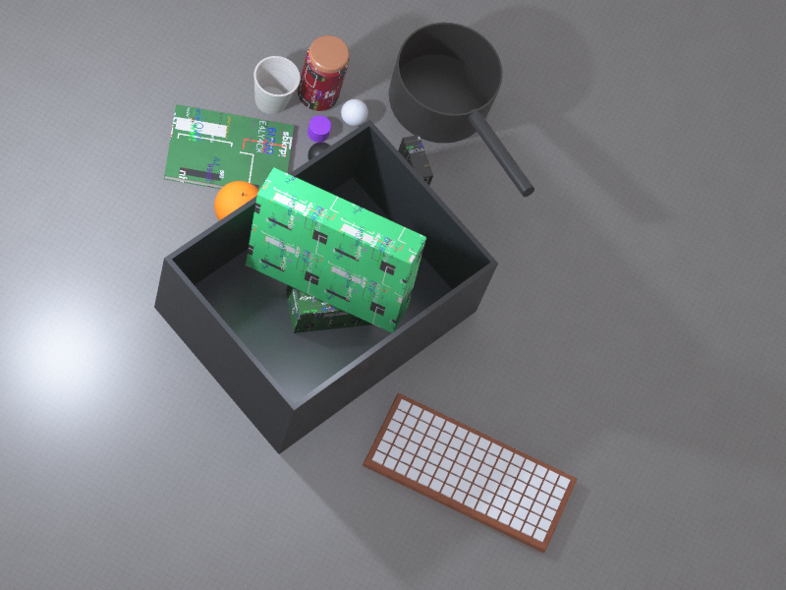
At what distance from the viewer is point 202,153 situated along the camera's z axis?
13.443ft

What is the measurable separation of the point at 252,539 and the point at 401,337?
14.46 inches

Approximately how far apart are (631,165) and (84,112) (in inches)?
34.61

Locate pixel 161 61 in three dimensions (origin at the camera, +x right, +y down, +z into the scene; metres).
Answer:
(-0.368, -0.371, 4.171)

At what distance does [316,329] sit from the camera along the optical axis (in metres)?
4.01

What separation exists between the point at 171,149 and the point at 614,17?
31.27 inches

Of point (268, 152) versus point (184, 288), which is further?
point (268, 152)

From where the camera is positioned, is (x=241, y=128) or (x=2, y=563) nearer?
(x=2, y=563)

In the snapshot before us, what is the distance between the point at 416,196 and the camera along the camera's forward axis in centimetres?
399.5

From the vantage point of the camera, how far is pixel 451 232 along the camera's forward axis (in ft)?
13.02

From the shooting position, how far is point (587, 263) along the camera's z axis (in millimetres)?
4143

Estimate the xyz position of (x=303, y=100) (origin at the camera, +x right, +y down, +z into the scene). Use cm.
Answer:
(-14.3, -30.8, 416.7)

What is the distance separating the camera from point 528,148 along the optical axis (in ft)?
13.83

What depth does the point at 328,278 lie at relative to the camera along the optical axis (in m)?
3.90

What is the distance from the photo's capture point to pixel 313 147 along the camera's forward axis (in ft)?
13.47

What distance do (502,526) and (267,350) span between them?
0.45m

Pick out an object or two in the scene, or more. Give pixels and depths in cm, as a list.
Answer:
- keyboard (470, 472): 393.6 cm
- jar (323, 73): 407.5 cm
